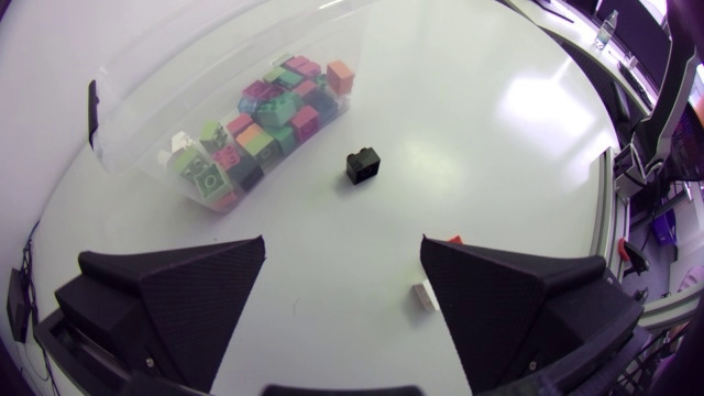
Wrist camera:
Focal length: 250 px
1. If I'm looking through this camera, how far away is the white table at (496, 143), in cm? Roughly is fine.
Roughly 31 cm from the viewpoint.
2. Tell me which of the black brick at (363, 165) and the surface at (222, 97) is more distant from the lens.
The more distant is the black brick at (363, 165).
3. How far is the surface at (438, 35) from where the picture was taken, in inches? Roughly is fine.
The camera is 17 in from the surface at (438, 35).
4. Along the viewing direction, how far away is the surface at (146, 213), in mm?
That's 266 mm.
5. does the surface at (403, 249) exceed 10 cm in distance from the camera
yes
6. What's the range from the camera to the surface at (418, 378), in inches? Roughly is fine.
I'd estimate 7 in.
